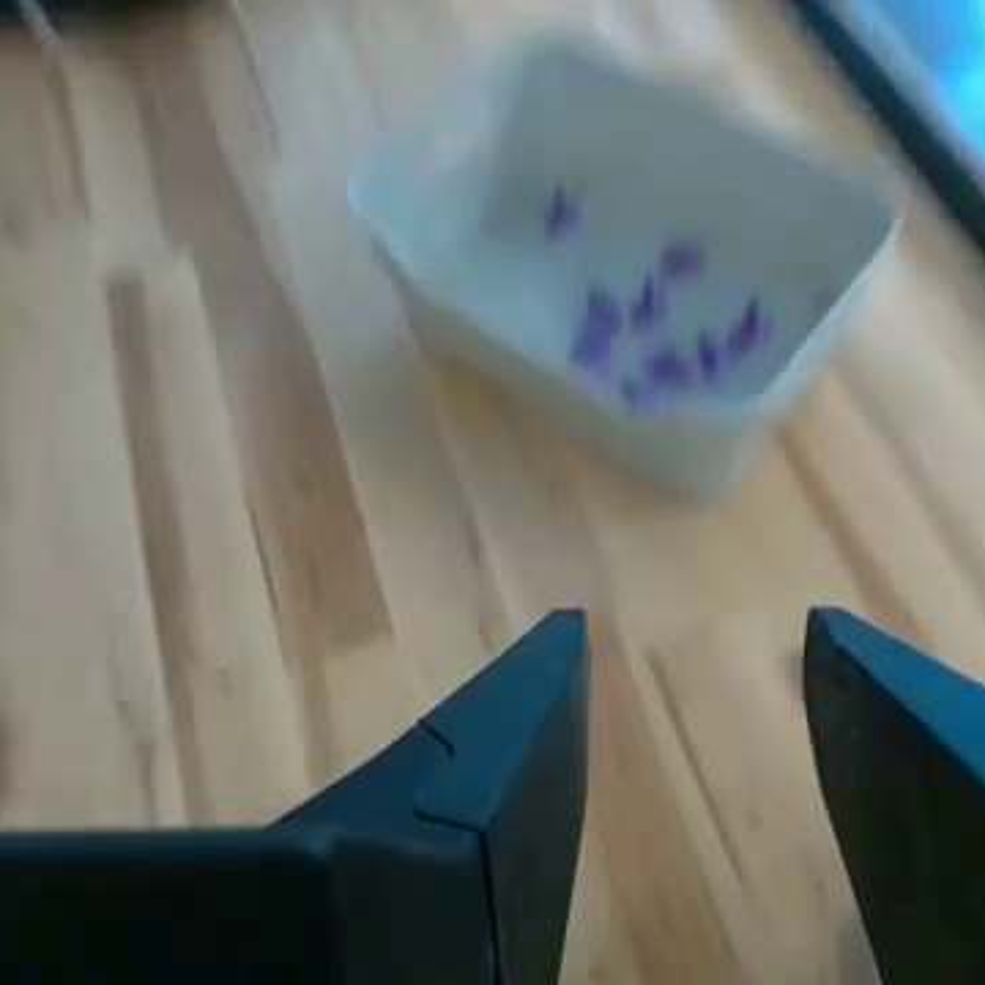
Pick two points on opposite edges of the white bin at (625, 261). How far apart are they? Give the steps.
Real size ~ 15.0 cm
Edge pixels: (517, 393), (689, 91)
Apparent size = sqrt((689 - 517)**2 + (393 - 91)**2) = 348 px
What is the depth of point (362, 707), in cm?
33.6
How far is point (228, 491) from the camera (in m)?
0.377
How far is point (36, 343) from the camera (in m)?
0.413
